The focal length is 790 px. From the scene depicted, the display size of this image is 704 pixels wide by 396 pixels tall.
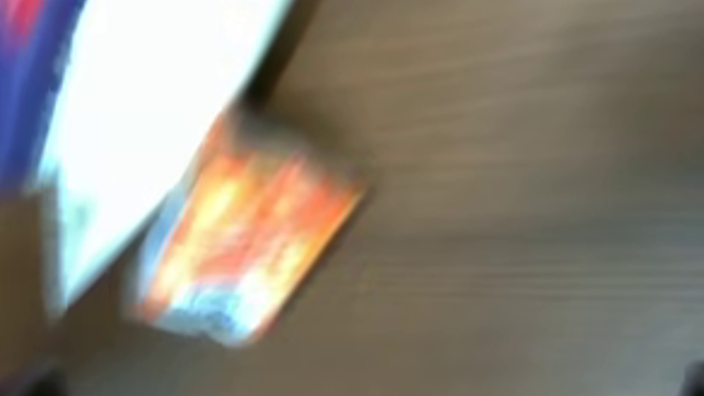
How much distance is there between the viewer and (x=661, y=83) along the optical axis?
0.727 feet

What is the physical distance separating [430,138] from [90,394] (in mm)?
228

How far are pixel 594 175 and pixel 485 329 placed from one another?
6.9 centimetres

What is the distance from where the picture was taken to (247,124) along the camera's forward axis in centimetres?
26.4

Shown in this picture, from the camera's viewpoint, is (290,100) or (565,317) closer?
(565,317)

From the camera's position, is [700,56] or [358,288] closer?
[700,56]

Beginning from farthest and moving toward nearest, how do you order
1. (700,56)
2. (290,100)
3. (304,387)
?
(304,387) > (290,100) > (700,56)

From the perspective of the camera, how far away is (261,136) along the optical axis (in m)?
0.262

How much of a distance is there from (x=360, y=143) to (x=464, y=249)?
0.168ft

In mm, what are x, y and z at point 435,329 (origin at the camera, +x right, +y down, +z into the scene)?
(30, 46, 284)

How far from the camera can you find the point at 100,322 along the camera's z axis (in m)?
0.371

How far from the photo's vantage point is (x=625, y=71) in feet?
0.739

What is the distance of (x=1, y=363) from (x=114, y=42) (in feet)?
0.773

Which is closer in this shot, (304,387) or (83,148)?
(83,148)

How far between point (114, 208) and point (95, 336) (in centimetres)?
12.1

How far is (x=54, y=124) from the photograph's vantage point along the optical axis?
29.3 centimetres

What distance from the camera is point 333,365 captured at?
1.021 feet

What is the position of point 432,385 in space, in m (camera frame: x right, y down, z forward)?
(0.030, 0.067, 0.291)

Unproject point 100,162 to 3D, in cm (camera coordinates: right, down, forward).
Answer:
(-8.7, -1.2, 27.1)

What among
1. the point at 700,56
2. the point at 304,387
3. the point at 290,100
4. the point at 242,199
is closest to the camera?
the point at 700,56

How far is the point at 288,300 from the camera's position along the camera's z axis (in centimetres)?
31.2

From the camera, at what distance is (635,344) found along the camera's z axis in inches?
9.83

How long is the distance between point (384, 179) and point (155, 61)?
87mm
